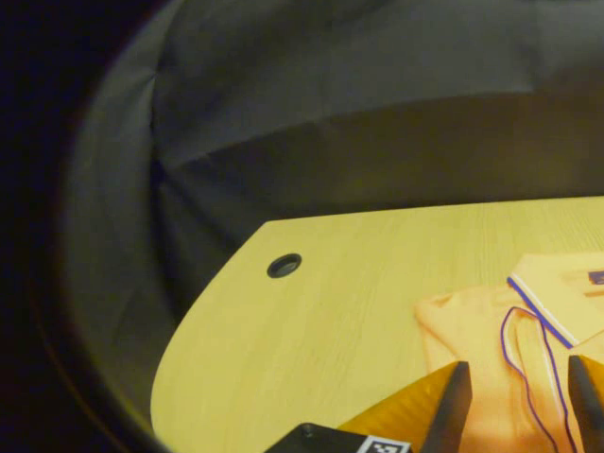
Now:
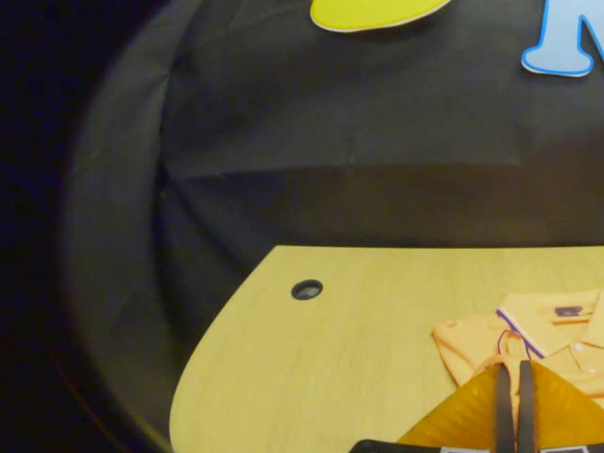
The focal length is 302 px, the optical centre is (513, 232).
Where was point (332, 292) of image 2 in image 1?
[310, 266]
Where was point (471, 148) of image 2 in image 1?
[466, 80]
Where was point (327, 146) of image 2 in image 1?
[304, 102]
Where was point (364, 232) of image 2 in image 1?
[354, 196]
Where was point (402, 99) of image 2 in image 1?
[379, 37]
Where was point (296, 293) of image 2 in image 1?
[273, 271]
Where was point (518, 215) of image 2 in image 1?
[536, 159]
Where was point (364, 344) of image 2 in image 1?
[332, 329]
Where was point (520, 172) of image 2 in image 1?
[532, 104]
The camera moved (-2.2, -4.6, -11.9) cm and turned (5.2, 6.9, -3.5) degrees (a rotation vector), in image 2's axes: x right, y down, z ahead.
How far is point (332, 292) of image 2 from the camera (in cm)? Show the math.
In image 1: (310, 266)
Lens distortion: too large to triangulate
Estimated depth ≈ 41.5 cm
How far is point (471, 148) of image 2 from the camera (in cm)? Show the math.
In image 1: (466, 80)
Lens distortion: too large to triangulate
Estimated depth ≈ 48.7 cm
